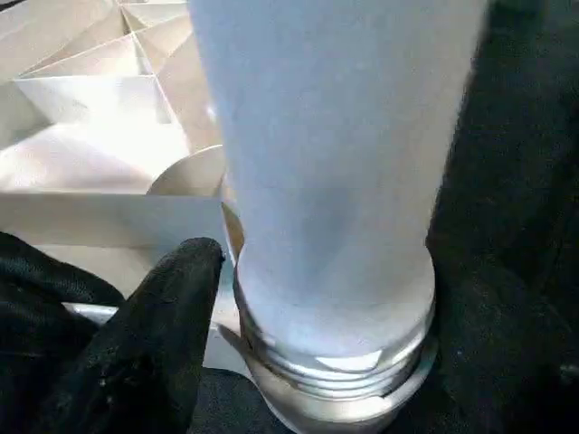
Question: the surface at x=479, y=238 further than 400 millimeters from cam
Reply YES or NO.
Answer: NO

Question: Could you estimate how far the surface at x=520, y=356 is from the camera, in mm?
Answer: roughly 64 millimeters

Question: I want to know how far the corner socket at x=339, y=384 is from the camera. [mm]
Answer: roughly 81 millimeters

